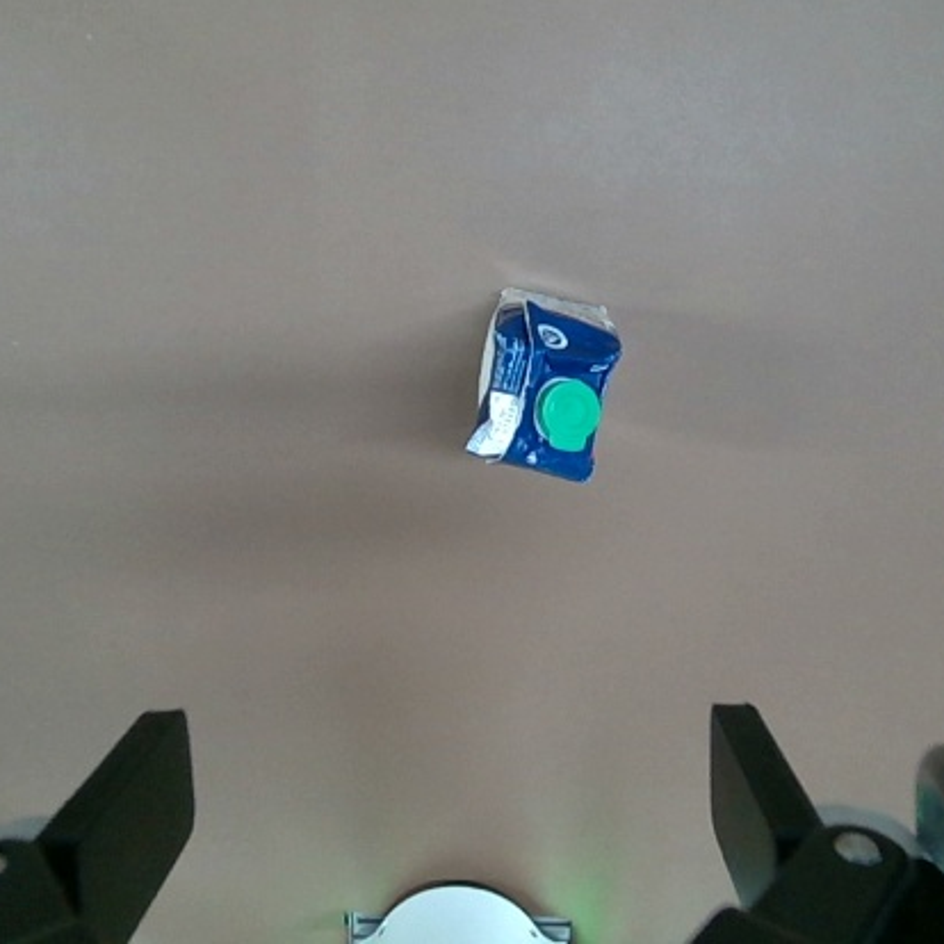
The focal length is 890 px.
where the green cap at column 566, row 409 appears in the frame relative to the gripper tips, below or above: above
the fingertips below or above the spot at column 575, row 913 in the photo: above
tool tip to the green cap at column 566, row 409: 28.4 cm
